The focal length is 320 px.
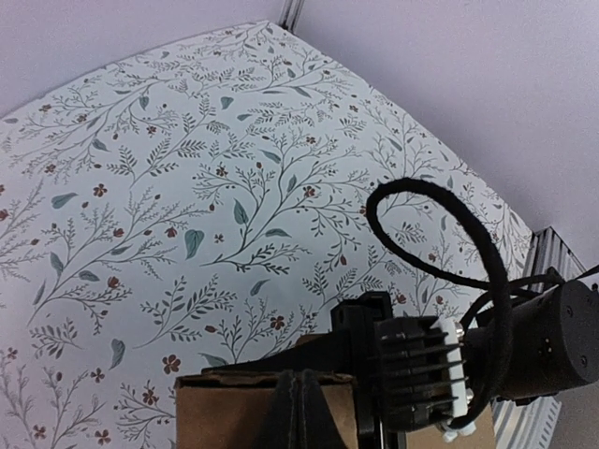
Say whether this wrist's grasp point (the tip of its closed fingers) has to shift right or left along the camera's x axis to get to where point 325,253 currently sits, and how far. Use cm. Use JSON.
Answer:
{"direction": "right", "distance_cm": 3.0}

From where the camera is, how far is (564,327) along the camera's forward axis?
0.108 meters

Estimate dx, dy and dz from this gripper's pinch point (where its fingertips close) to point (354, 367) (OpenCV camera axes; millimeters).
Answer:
(27, 18, 48)

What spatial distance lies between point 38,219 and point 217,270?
0.209 meters

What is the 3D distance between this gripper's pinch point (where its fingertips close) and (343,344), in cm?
6.2

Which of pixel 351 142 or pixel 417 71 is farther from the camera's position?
pixel 417 71

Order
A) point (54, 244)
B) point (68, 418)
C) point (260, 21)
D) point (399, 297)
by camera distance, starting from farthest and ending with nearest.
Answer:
point (260, 21), point (399, 297), point (54, 244), point (68, 418)

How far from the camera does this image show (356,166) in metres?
0.428

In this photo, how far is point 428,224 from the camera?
0.410 meters

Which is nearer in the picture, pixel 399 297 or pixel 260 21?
pixel 399 297

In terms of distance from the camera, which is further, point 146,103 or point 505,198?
point 505,198

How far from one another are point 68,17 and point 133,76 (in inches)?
5.62

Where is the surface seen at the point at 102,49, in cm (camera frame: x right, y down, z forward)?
(-30.4, -26.7, 38.7)

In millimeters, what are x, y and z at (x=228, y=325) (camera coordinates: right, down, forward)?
(-62, 95, 275)

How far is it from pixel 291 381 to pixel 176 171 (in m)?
0.316

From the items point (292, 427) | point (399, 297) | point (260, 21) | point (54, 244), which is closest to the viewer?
point (292, 427)

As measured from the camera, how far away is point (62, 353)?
0.214 meters

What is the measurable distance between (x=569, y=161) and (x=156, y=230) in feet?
2.165

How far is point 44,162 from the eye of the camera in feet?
0.986

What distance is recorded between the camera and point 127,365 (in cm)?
22.9

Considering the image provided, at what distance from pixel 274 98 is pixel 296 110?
0.039 metres

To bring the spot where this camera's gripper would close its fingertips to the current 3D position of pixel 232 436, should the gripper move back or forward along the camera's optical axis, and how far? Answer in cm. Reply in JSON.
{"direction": "back", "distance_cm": 3.4}

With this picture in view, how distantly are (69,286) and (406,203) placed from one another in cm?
41.3

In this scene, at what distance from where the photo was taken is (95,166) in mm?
319

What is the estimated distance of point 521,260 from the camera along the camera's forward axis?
1.418 ft

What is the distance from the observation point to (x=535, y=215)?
20.76 inches

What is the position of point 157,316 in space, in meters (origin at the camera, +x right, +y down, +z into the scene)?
(-0.125, 0.087, 0.260)
